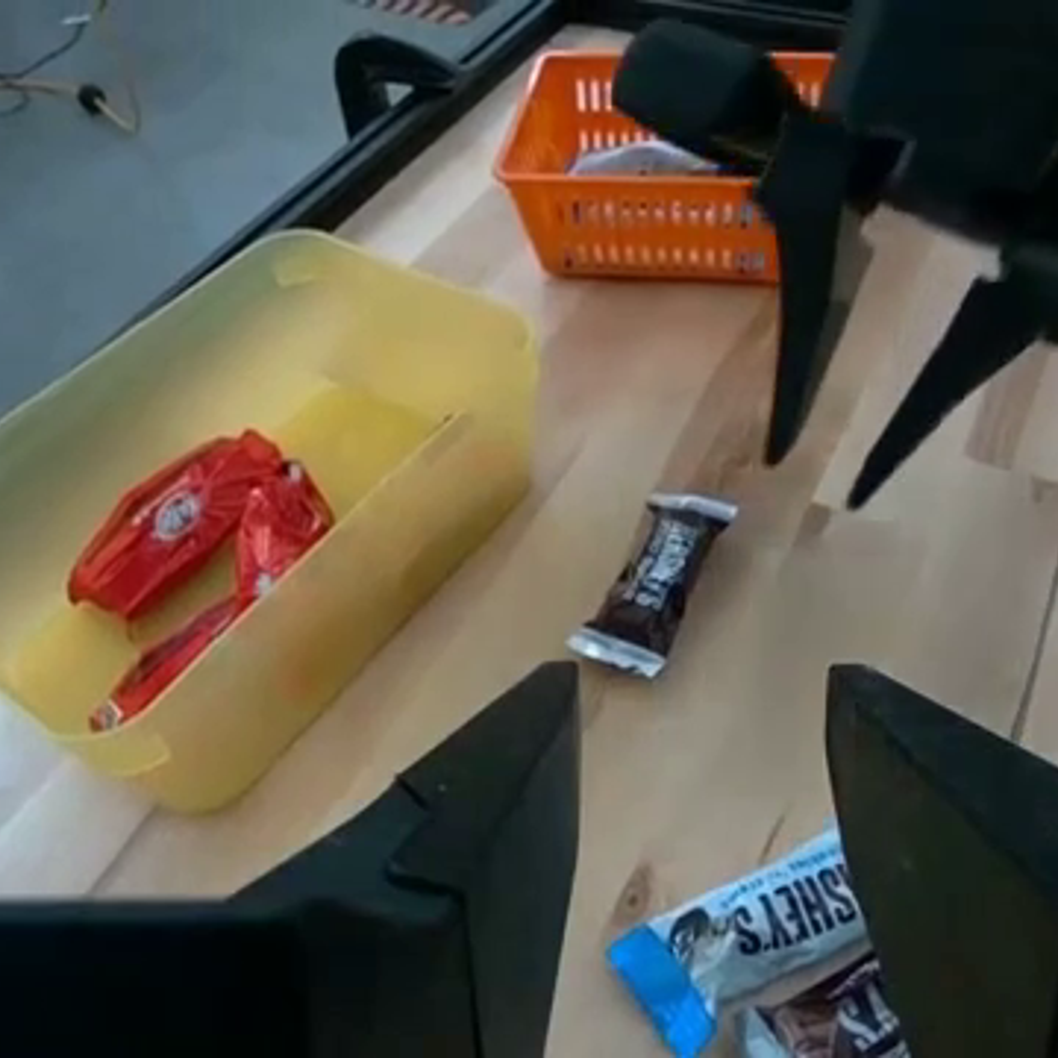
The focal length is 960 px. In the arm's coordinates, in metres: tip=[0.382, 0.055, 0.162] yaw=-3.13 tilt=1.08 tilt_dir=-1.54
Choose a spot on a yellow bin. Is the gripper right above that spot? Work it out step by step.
Yellow bin: pixel (1, 589)
Spot straight below the gripper: below the image
Error right in the image ≈ -0.220 m
Error up in the image ≈ 0.136 m
Image right, in the arm's axes = (cos(yaw), sin(yaw)) = (cos(-3.13), sin(-3.13)) = (-1.000, -0.012)
Image up, in the arm's axes = (-sin(yaw), cos(yaw)) = (0.012, -1.000)
Move = error right · image right + error up · image up = -0.220 · (-1.000, -0.012) + 0.136 · (0.012, -1.000) = (0.222, -0.133) m
Target = tip + move = (0.382, 0.055) + (0.222, -0.133) = (0.604, -0.078) m
Distance to move = √(0.222² + (-0.133)²) = 0.259 m
Lined up (within 0.02 m)? 0.259 ≥ 0.02, so no
